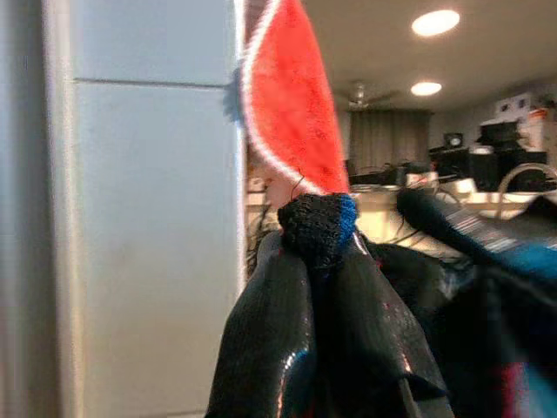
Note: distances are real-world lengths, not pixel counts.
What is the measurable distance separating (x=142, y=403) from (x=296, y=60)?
1.217 feet

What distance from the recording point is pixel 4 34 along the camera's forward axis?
283 millimetres

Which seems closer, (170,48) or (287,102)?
(170,48)

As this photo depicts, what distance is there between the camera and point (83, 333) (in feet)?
0.99

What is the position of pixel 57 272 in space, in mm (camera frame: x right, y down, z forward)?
(-187, 52, 293)

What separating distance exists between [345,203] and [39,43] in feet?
1.08

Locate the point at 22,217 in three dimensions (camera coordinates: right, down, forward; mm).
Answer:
(-219, 7, 296)

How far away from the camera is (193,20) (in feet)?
1.01

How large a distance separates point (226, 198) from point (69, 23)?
0.19m

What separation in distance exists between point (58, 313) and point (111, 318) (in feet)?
0.14

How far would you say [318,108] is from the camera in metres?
0.39

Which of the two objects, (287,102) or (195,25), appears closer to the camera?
(195,25)

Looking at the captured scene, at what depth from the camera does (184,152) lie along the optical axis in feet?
1.04

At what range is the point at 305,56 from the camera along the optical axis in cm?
38.0

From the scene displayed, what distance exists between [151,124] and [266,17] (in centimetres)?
15.5

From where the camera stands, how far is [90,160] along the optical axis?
0.974 ft

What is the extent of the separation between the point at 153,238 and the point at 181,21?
0.630ft

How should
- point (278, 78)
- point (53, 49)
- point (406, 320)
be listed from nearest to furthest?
point (406, 320) → point (53, 49) → point (278, 78)

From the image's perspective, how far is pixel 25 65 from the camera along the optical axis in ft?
0.95

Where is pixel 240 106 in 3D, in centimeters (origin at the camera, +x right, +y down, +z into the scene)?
(-3.7, -9.5, 32.6)

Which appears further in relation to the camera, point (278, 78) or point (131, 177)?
point (278, 78)

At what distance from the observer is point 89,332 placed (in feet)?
1.00

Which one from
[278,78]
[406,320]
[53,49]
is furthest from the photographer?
[278,78]
